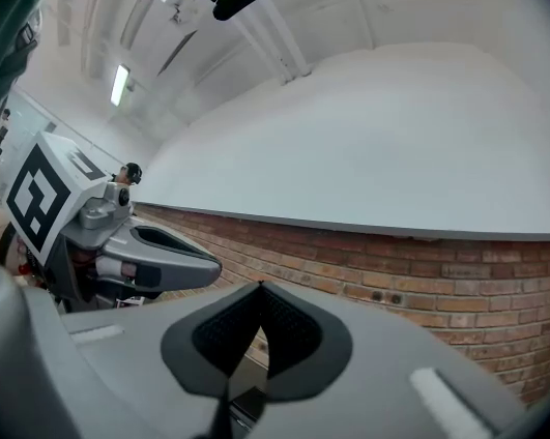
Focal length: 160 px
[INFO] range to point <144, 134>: 2.70 m
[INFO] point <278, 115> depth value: 0.95 m
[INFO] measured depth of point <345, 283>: 0.56 m
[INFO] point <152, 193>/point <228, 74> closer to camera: point <228, 74>
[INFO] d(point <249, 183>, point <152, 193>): 1.87 m
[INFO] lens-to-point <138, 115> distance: 2.14 m
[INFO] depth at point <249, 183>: 0.83 m
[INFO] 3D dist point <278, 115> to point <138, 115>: 3.39 m
